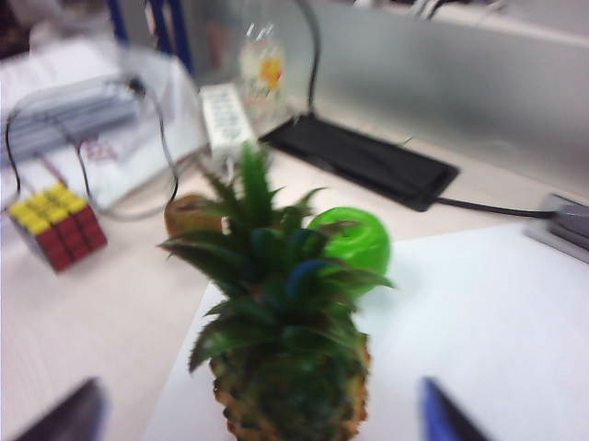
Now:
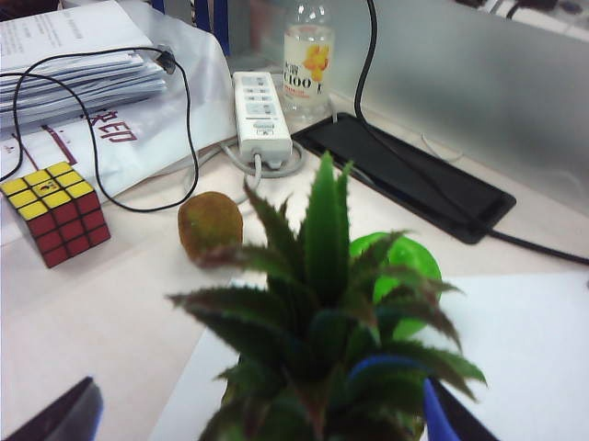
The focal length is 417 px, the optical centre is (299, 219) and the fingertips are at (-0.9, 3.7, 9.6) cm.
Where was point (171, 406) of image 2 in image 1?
[176, 369]
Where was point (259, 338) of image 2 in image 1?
[221, 264]
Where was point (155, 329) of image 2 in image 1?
[156, 310]
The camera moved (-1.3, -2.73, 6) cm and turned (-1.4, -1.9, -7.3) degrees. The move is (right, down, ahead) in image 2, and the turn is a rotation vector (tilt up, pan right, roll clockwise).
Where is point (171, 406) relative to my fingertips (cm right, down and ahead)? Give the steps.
In image 1: (176, 369)
Lens distortion: small
With the camera's turn undone = (176, 369) rotated by (1.4, 1.9, 7.3) degrees = (175, 341)
Parallax in y = 341 - 406 = -65 px
Pixels from centre = 341 - 219 = 122 px
Depth = (focal length * move down - pixels from centre * move ahead) / parallax = (417 * (-2.73) - 122 * 6) / (-65) = (-1138.41 - 732) / (-65) = -1870.41 / (-65) = 28.8 cm
Right of the camera = (x - centre x) * depth / focal length = (171 - 299) * 28.8 / 417 = -8.8 cm
Down from the camera = (y - centre y) * depth / focal length = (406 - 219) * 28.8 / 417 = 12.9 cm
Offset = (right, down, depth) - fingertips = (-8.8, 12.9, 28.8) - (-0.9, 3.7, 9.6) = (-7.9, 9.2, 19.2) cm
Between the fingers? no
